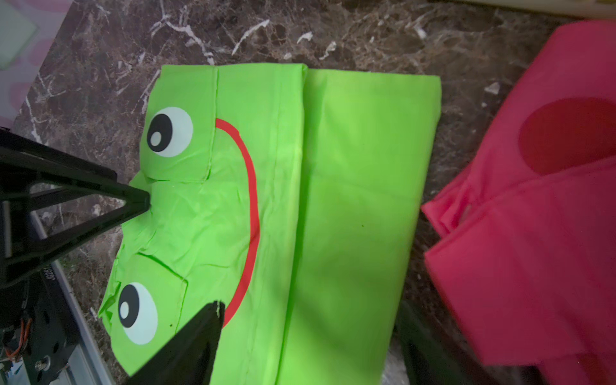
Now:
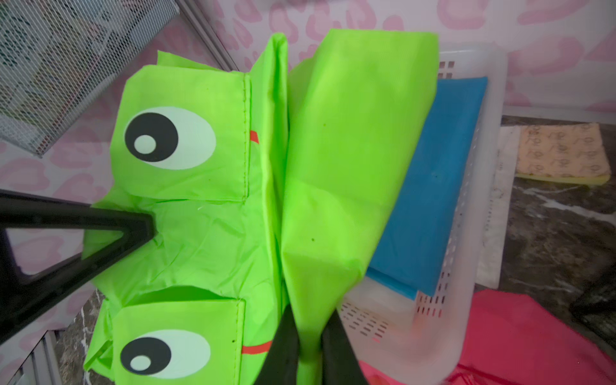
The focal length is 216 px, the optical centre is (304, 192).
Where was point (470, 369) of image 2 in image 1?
out of view
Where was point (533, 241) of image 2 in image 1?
out of view
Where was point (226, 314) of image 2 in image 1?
moved
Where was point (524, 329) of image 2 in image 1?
out of view
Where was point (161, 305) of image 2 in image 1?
moved
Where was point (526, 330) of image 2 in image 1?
out of view
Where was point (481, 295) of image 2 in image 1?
out of view
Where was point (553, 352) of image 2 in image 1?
out of view
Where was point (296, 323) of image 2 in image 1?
moved
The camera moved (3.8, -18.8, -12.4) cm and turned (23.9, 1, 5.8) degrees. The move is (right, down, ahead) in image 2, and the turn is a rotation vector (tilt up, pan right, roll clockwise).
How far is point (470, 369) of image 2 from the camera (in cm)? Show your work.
Same point in image 1: out of view, so can't triangulate
Depth ≈ 20.3 cm
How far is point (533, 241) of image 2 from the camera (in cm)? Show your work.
Same point in image 1: out of view, so can't triangulate
Depth ≈ 24.4 cm
